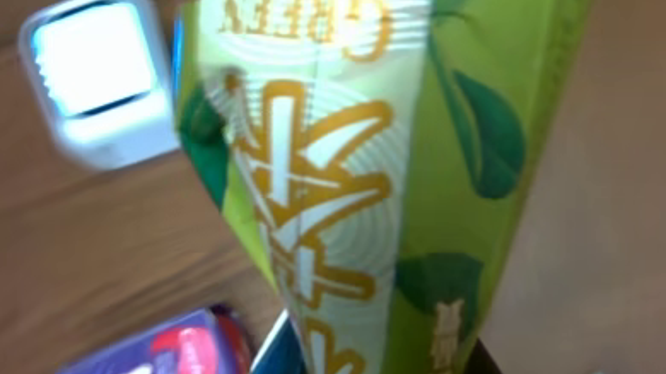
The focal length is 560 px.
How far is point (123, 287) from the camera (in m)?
0.444
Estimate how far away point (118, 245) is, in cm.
45.6
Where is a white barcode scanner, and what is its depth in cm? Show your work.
Pixel: (93, 46)
Edge pixels: (38, 102), (166, 59)
Size in pixels = √((166 - 38)² + (102 - 59)²) = 135 px
Actual size ≈ 10.2 cm
Distance = focal length × actual size / size in pixels = 560 × 10.2 / 135 = 42.3 cm
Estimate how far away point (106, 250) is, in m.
0.456
